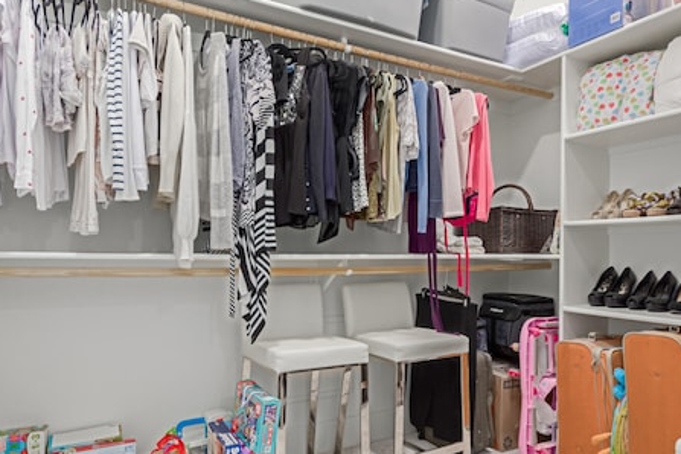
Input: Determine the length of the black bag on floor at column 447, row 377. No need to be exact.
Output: Around 0.6 m, longest side.
